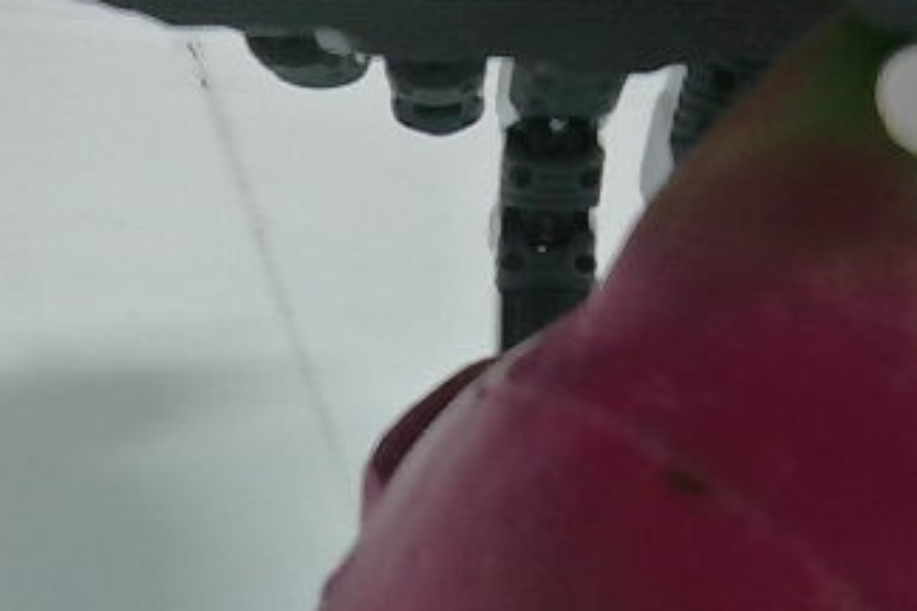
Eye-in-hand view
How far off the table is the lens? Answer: 0.315 m.
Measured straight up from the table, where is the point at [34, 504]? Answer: 0.000 m.
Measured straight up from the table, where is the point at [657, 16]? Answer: 0.269 m.
